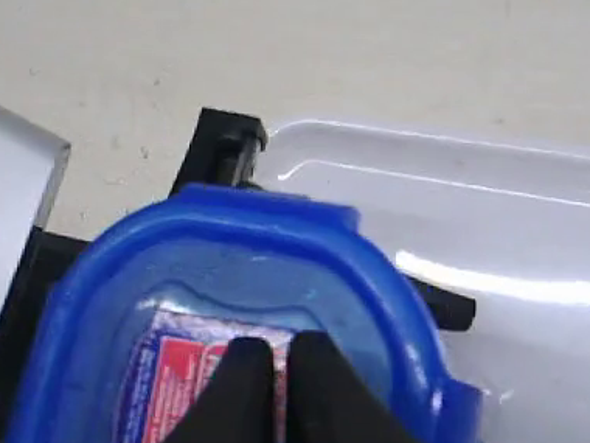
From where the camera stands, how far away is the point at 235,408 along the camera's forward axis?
0.298 ft

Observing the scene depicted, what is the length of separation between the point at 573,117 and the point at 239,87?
0.140 m

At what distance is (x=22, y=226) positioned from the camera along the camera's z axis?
0.580 ft

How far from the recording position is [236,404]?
3.62 inches

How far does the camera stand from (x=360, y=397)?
0.095 meters

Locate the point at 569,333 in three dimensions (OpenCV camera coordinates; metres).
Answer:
(0.098, 0.040, 0.284)

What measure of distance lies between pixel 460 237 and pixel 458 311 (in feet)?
0.131

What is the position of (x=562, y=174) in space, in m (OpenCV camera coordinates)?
(0.099, -0.017, 0.290)

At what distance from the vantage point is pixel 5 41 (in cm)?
40.1

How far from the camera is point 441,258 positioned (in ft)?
0.988

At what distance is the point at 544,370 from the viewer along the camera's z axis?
0.284 meters

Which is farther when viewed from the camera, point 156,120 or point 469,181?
point 156,120

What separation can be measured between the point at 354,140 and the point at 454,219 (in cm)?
5.3

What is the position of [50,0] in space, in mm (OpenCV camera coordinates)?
(-128, -116, 395)

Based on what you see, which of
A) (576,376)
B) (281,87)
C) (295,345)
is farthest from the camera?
(281,87)

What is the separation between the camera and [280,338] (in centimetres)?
13.6

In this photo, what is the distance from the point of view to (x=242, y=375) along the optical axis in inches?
3.92

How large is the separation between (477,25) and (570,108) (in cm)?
5.0

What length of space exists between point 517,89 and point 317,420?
0.241 m

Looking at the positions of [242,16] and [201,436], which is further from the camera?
[242,16]

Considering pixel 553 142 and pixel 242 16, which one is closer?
pixel 553 142

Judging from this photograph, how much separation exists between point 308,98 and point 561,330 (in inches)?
5.41

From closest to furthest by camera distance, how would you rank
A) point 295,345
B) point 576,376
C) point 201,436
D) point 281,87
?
point 201,436
point 295,345
point 576,376
point 281,87
